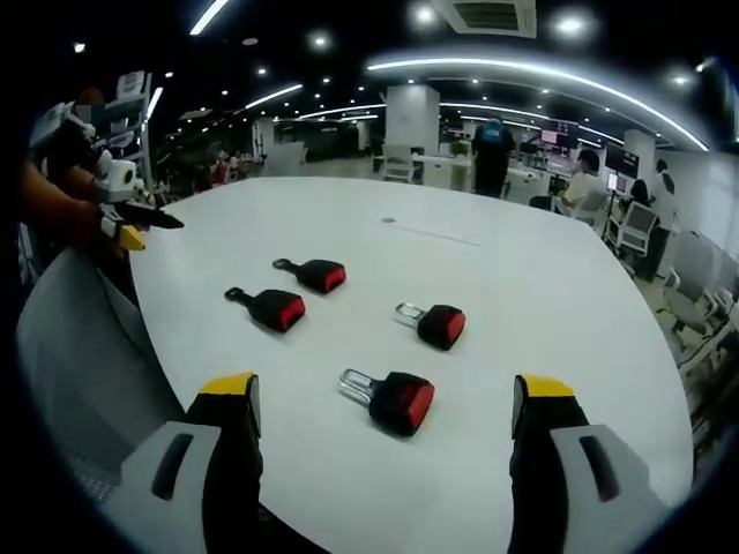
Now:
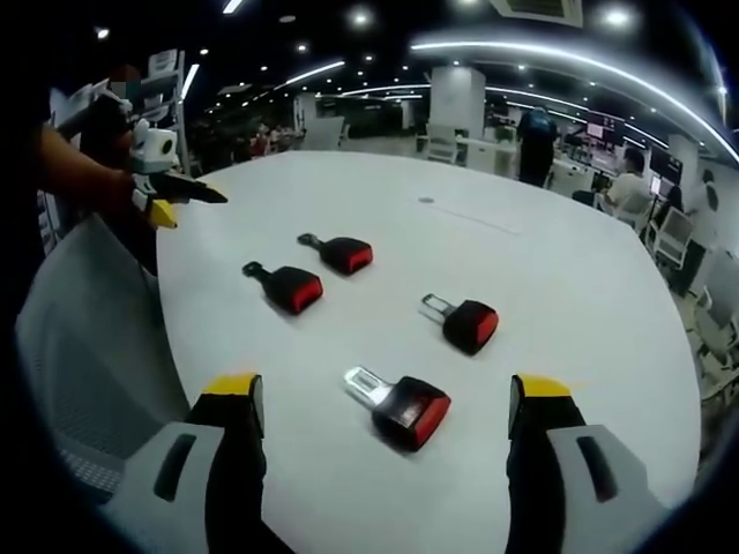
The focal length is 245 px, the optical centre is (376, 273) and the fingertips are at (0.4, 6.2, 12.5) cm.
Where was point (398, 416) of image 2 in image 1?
[392, 405]
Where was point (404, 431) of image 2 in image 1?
[399, 417]
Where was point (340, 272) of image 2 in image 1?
[317, 292]
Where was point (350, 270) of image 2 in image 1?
[327, 289]
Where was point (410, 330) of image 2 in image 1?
[387, 336]
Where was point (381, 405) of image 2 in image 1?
[375, 399]
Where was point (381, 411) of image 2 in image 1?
[375, 404]
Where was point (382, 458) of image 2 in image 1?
[379, 445]
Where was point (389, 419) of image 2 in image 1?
[384, 409]
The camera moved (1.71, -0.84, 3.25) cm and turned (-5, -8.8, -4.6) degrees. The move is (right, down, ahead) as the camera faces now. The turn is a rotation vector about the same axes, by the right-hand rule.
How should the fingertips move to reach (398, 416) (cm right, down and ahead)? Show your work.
Match in image 1: (392, 405)
Lens distortion: too large to triangulate
Estimated depth ≈ 15.4 cm
Right of the camera ≈ 1.6 cm
Down from the camera ≈ 10.3 cm
From the fingertips = (right, down, depth) - fingertips = (1.6, 10.3, 15.4) - (0.4, 6.2, 12.5) = (1.2, 4.1, 2.9) cm
Between the fingers? no
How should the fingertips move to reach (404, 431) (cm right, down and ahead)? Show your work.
Match in image 1: (399, 417)
Lens distortion: too large to triangulate
Estimated depth ≈ 14.7 cm
Right of the camera ≈ 2.0 cm
Down from the camera ≈ 11.2 cm
From the fingertips = (right, down, depth) - fingertips = (2.0, 11.2, 14.7) - (0.4, 6.2, 12.5) = (1.6, 5.0, 2.2) cm
Between the fingers? no
